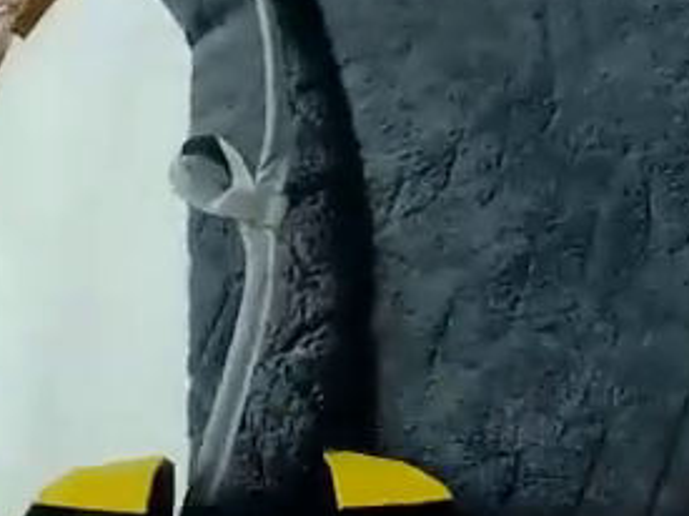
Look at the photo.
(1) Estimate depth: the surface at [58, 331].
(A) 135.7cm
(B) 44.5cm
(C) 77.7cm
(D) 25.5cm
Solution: (D)
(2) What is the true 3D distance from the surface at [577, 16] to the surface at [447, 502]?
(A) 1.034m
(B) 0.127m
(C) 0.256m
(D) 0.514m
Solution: (B)
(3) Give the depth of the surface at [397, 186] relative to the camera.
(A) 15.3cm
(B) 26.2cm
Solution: (A)
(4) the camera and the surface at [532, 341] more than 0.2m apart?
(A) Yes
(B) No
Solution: (B)
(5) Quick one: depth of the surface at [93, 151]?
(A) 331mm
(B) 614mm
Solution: (A)
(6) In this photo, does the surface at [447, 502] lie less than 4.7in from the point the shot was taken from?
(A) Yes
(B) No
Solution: (A)
